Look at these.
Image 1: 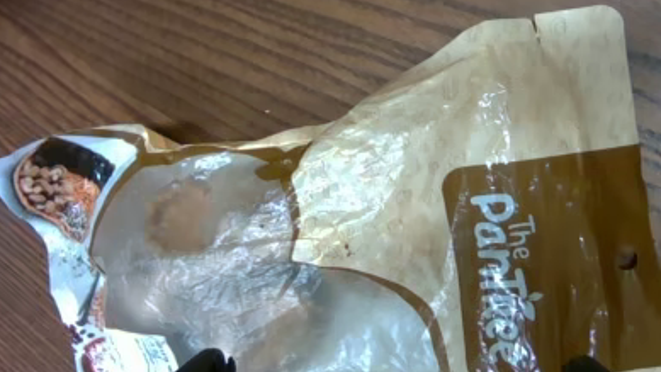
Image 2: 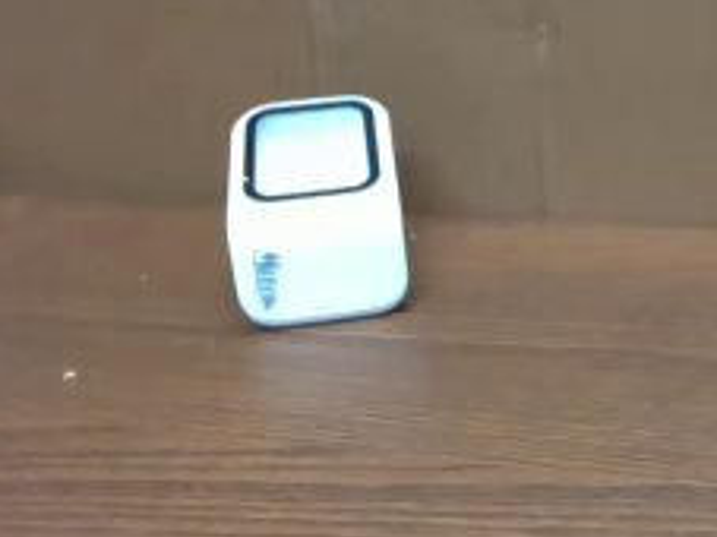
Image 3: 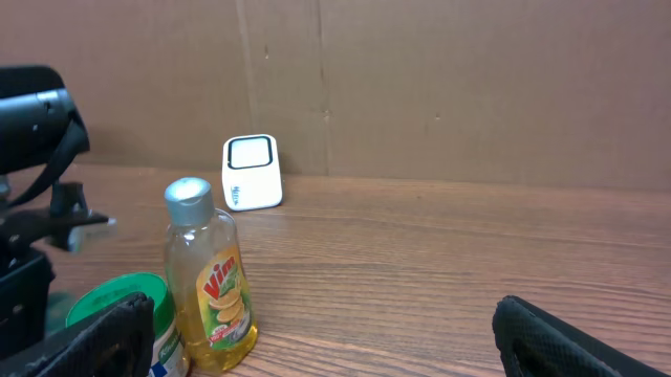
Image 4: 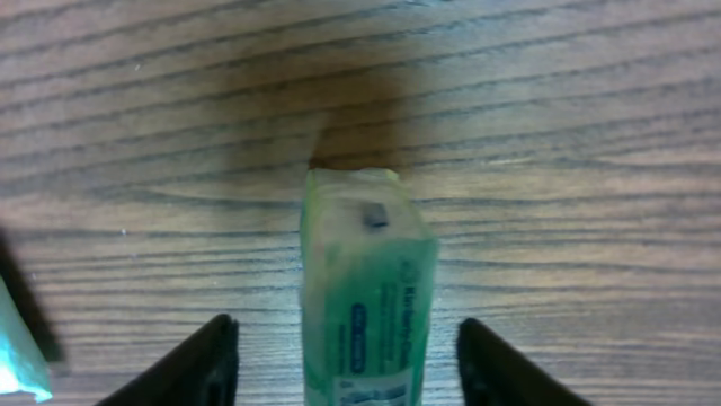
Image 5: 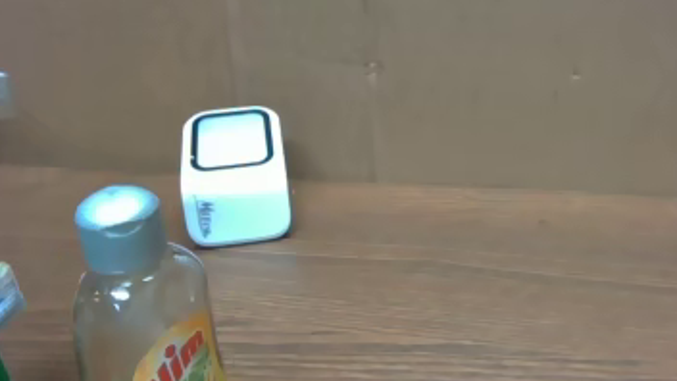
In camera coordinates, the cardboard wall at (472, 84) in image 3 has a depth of 53.2 centimeters.
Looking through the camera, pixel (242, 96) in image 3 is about 63.7 centimeters away.
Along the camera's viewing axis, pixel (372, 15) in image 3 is 52.5 centimeters out.
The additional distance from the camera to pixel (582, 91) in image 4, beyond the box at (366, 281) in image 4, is 4.1 centimeters.
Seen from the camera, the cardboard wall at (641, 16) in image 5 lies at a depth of 51.8 centimeters.
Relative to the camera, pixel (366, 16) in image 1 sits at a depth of 19.5 centimeters.
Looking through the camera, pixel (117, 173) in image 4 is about 11.1 centimeters away.
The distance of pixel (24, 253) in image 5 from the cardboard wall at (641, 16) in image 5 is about 57.8 centimeters.
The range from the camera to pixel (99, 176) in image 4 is 11.2 centimeters.
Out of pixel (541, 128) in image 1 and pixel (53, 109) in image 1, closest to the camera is pixel (541, 128) in image 1.
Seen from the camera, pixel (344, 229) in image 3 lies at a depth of 48.0 centimeters.
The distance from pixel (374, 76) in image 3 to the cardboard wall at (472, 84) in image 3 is 15.4 centimeters.
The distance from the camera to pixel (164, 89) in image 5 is 69.7 centimeters.
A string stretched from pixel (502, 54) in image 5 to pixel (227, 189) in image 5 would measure 27.6 centimeters.
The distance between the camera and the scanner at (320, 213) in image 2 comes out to 54.1 centimeters.
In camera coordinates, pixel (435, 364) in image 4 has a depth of 13.8 centimeters.
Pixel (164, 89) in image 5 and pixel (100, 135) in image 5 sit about 11.3 centimeters from each other.
